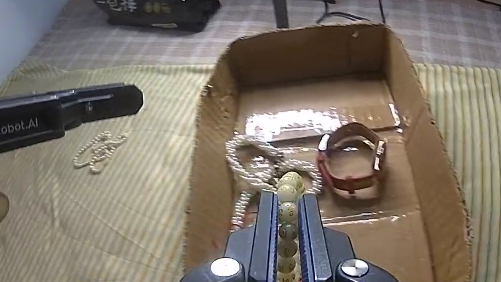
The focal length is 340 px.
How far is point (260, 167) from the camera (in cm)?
29.5
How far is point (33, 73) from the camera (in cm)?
48.5
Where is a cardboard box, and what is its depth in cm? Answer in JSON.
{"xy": [286, 89], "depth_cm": 35.1}
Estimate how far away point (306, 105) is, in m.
0.332
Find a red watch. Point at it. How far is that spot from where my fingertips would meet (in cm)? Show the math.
Where the fingertips would meet: at (284, 205), depth: about 12.9 cm
Red watch: at (347, 133), depth: about 29.2 cm
Forward = object depth - fingertip depth = 29.2 - 12.9 = 16.3 cm
Right of the fingertips: about 5.7 cm
Down from the fingertips: about -1.8 cm
Distance = sqrt(forward^2 + right^2 + down^2) = sqrt(16.3^2 + 5.7^2 + (-1.8)^2) = 17.4 cm
